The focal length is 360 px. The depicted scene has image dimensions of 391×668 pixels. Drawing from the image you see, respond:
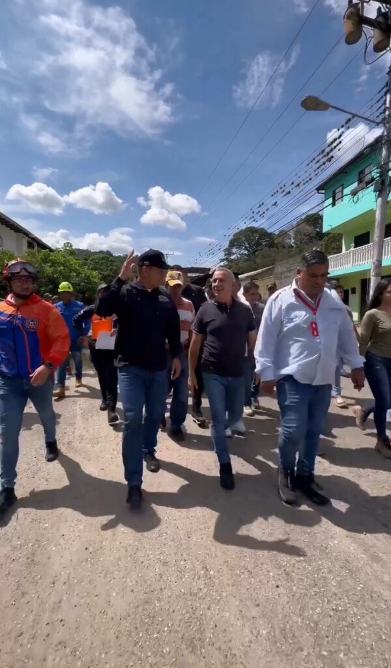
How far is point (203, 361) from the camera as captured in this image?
3.44 meters

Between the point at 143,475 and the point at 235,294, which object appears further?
the point at 235,294

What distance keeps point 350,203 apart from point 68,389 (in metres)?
19.9

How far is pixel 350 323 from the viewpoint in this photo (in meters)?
3.12

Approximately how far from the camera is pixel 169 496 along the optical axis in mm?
3049

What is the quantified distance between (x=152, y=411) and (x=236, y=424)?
1.37 metres

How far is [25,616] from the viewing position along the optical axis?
1.93 metres

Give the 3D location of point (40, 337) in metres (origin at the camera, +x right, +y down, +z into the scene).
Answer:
(-1.35, 0.03, 3.12)

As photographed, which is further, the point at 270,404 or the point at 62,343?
the point at 270,404

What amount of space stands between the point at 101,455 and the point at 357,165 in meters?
23.3

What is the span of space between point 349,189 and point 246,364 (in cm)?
2166

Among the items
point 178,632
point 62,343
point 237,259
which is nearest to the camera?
point 178,632

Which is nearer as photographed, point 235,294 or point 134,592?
point 134,592

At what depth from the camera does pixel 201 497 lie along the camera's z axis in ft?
9.95

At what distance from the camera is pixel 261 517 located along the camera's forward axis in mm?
2744

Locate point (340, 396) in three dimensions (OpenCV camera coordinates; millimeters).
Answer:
(2275, 986, 5617)

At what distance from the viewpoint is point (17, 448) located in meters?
3.01

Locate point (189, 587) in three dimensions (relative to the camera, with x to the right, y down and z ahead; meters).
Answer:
(-0.04, 1.48, 2.10)

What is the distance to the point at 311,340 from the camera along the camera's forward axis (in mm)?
2799

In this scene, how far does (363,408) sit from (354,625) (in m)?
2.90

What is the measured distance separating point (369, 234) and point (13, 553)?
77.6ft

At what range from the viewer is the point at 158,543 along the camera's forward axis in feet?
8.09

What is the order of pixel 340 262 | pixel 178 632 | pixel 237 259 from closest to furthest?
pixel 178 632 < pixel 340 262 < pixel 237 259
